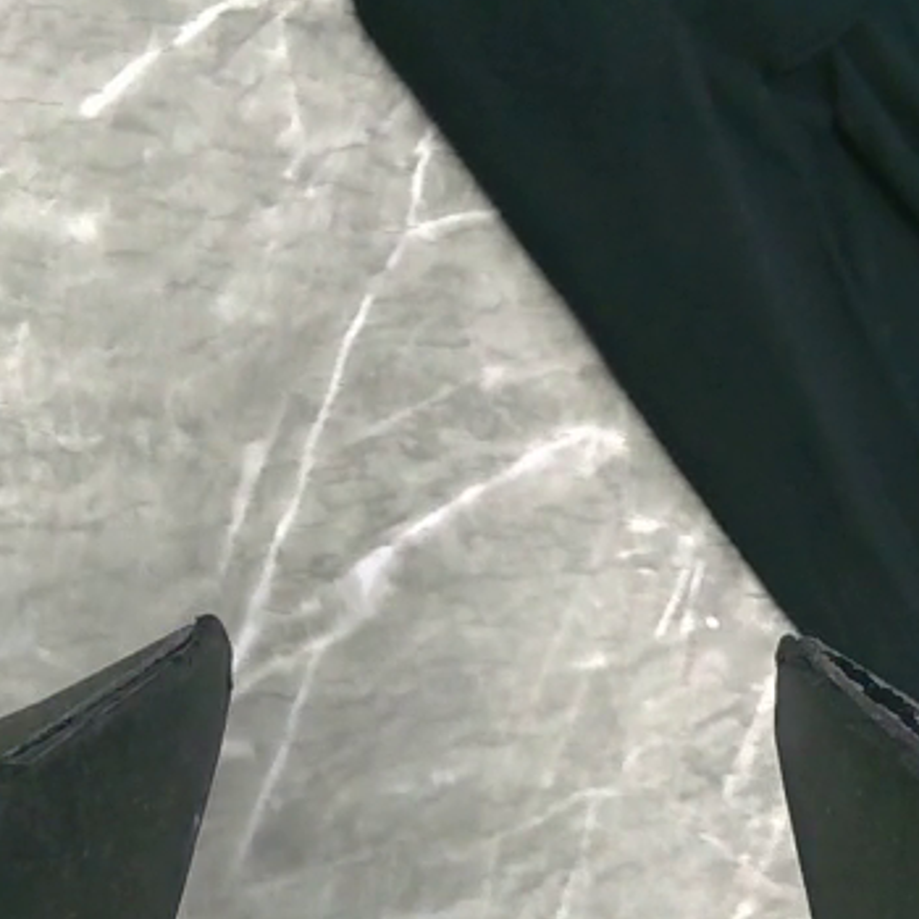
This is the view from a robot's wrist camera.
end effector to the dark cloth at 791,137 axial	23.9 centimetres
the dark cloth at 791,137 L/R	Right
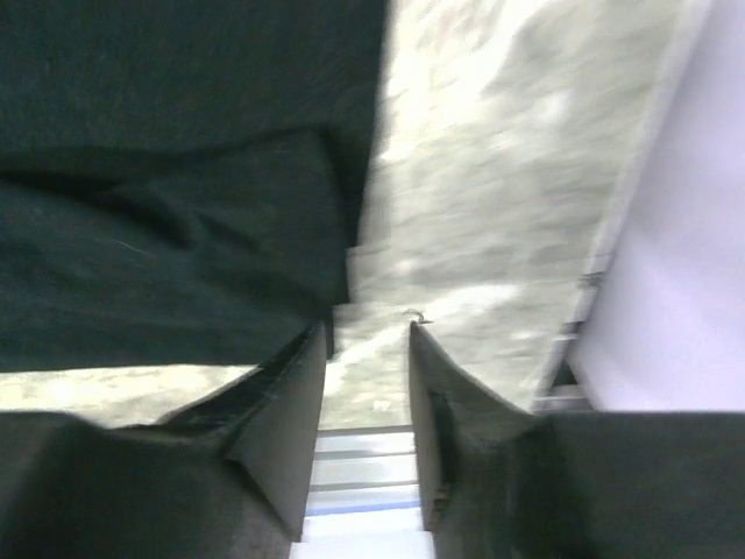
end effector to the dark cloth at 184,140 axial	3.8 centimetres
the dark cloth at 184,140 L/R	Left
